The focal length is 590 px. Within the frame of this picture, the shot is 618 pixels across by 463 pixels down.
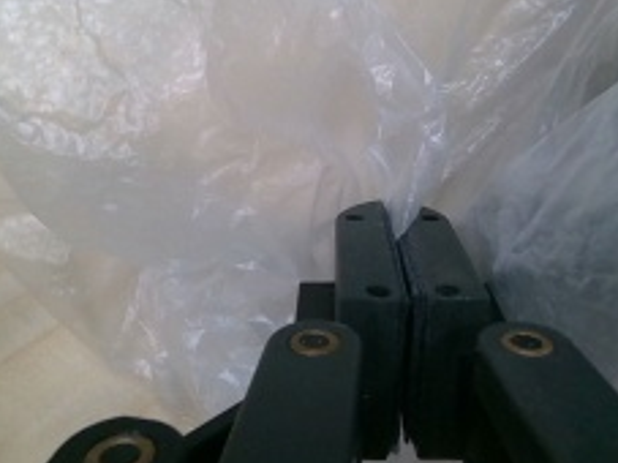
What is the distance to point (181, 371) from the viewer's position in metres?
0.10

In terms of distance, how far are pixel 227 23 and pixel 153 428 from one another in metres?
0.09

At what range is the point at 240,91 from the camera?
0.12 m

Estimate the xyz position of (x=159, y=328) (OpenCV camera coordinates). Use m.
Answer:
(-0.026, 0.017, 0.105)

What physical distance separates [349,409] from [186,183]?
6.6 cm

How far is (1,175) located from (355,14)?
77 mm

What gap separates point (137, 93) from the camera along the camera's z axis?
12.2 cm

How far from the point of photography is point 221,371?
101 mm

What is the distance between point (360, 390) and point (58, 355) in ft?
0.26

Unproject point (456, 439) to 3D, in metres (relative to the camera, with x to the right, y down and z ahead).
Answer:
(0.021, 0.030, 0.082)

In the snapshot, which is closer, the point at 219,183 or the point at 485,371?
the point at 485,371

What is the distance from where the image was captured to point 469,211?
11.4 cm

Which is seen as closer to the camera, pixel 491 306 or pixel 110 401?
pixel 491 306

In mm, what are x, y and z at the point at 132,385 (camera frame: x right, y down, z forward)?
(-31, 27, 104)

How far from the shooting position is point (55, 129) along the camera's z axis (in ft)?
0.39

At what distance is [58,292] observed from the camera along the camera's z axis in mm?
115

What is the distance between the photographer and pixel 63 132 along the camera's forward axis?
0.390ft

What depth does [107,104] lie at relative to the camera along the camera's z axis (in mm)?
121

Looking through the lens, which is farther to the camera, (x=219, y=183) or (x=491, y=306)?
(x=219, y=183)

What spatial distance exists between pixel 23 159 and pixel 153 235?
0.101 feet

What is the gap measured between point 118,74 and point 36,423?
72 mm
